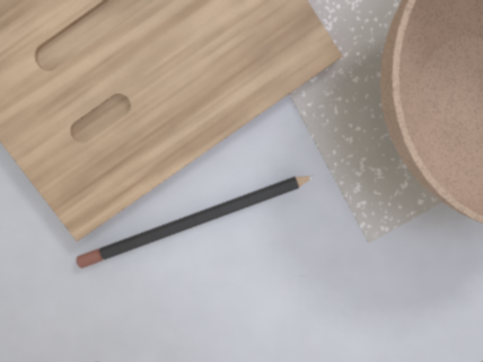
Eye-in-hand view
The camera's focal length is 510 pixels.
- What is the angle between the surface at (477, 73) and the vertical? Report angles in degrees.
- 90 degrees.
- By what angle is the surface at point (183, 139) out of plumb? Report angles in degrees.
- 90 degrees.
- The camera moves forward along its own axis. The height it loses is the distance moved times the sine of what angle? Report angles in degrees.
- 84 degrees.
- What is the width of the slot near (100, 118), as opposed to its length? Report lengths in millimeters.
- 12mm.
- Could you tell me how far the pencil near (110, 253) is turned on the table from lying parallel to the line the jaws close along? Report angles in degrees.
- 21 degrees.
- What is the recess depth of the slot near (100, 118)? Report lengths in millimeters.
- 4mm.
